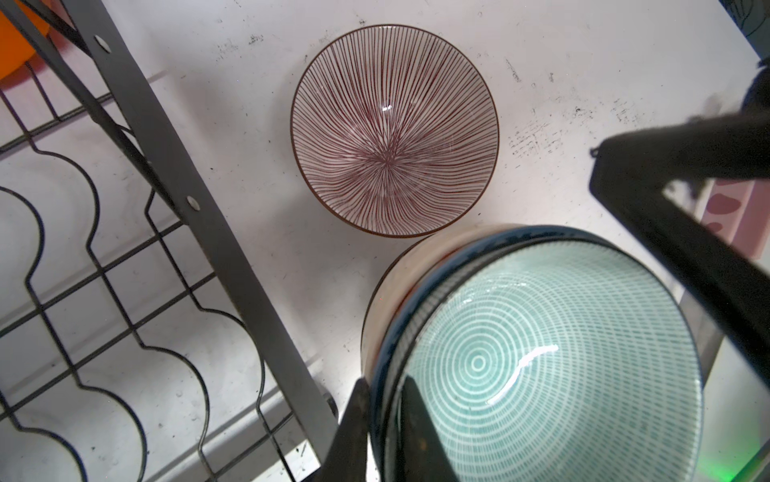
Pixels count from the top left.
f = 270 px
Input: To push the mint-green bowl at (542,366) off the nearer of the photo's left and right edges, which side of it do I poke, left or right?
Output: Left.
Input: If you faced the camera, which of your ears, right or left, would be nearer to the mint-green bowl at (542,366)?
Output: Left.
